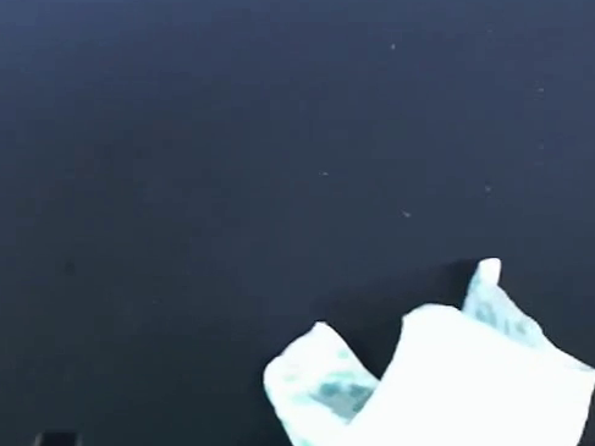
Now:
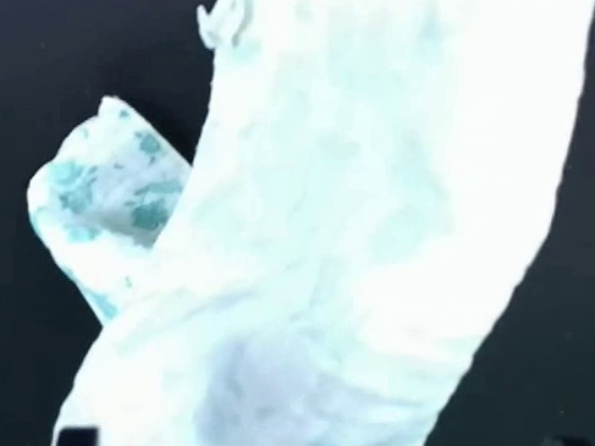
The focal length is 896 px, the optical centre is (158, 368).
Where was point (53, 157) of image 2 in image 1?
[281, 353]
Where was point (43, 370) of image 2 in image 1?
out of view
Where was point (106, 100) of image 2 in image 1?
[318, 324]
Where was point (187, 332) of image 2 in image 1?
out of view
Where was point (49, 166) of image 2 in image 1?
[279, 359]
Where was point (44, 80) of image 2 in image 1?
[286, 310]
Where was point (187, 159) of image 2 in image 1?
[358, 359]
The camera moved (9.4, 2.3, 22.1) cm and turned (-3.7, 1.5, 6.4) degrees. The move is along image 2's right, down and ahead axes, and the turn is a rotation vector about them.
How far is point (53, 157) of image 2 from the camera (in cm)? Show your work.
In image 1: (281, 353)
Lens distortion: small
Without the rotation = (281, 353) rotated by (3.7, -1.5, -6.4) degrees = (252, 283)
Disparity in x = 252 - 53 = 199 px
Pixels from centre = 252 - 158 = 94 px
Depth = (focal length * move right - pixels from centre * move ahead) / disparity = (896 * 9.4 - 94 * 22.1) / 199 = (8422.4 - 2077.4) / 199 = 6345 / 199 = 31.9 cm
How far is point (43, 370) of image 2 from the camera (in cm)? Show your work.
In image 1: out of view, so can't triangulate
Depth by eye ~ 37.7 cm
